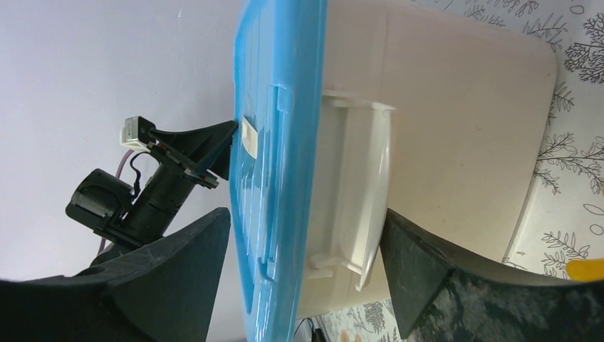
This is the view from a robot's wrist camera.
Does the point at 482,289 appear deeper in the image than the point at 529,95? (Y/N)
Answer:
N
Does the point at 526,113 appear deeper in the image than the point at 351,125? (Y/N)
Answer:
Y
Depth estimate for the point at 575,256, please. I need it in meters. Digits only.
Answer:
0.184
